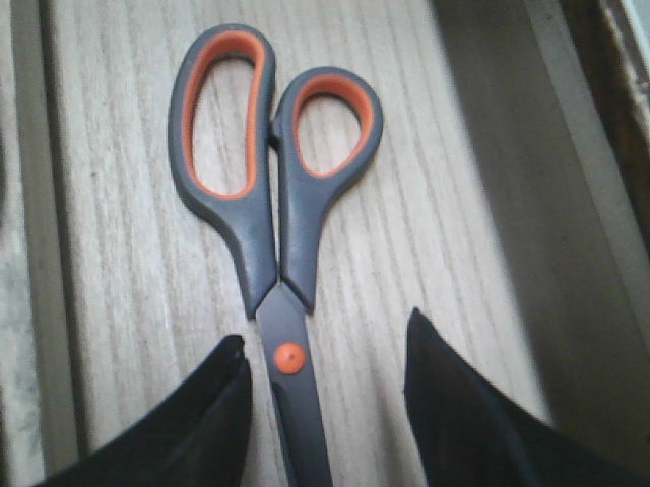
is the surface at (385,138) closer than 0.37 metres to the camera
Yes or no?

Yes.

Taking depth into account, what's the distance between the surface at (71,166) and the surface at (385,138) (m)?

0.119 metres.

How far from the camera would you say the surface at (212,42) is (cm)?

18.8 centimetres.

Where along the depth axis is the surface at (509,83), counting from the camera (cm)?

23.8 centimetres.

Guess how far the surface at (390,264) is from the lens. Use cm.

19.3 centimetres.

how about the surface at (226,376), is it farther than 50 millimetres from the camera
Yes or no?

Yes.

